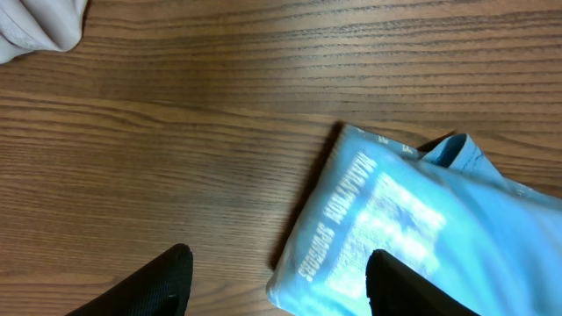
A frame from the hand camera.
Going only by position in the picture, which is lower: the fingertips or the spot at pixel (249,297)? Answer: The spot at pixel (249,297).
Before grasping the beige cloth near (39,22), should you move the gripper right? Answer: No.
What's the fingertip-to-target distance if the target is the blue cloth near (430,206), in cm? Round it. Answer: 14
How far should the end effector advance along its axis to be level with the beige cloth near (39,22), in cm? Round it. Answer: 11
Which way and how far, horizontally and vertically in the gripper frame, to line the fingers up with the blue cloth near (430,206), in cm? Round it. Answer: right: 10, down: 4
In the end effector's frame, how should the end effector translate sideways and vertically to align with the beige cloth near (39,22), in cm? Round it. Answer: left: 14, up: 7
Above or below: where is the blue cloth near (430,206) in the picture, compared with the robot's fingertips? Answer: Above.
